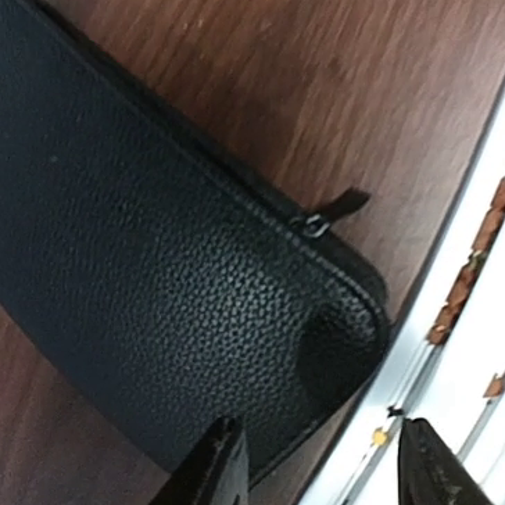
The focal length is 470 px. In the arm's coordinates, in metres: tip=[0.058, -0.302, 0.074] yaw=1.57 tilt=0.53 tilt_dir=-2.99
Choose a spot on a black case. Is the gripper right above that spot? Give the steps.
Black case: at (164, 275)
Spot straight below the gripper: (331, 401)
Gap right in the picture ≈ -0.047 m
Gap up in the picture ≈ 0.034 m
Picture right, in the arm's axes = (cos(yaw), sin(yaw)) = (cos(1.57), sin(1.57)) = (0.001, 1.000)
Picture up, in the arm's axes = (-sin(yaw), cos(yaw)) = (-1.000, 0.001)
Move = gap right × picture right + gap up × picture up = -0.047 × (0.001, 1.000) + 0.034 × (-1.000, 0.001) = (-0.034, -0.047) m
Target = tip + move = (0.058, -0.302) + (-0.034, -0.047) = (0.024, -0.349) m
Distance to move = √((-0.034)² + (-0.047)²) = 0.058 m
Lined up (within 0.02 m)? 0.058 ≥ 0.02, so no
